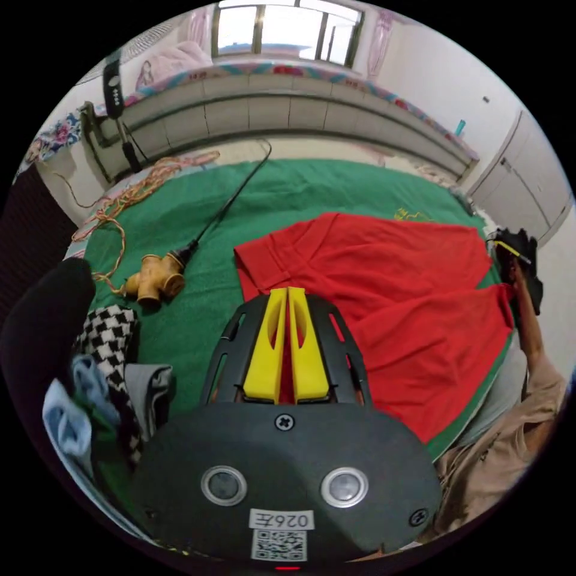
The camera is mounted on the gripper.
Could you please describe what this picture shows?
A gripper with yellow fingers is positioned over a green cloth with a red garment spread on it, a yellow electrical socket with a cord to the left, and folded clothes nearby in a room with a window.
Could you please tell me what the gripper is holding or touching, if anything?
The gripper doesn't appear to be holding anything, though its yellow fingers are over the edge of the red garment.
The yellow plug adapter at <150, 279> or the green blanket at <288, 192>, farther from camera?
green blanket
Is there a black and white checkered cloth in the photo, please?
Yes, on the left side.
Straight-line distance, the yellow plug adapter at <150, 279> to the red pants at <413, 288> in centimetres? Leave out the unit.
42.6
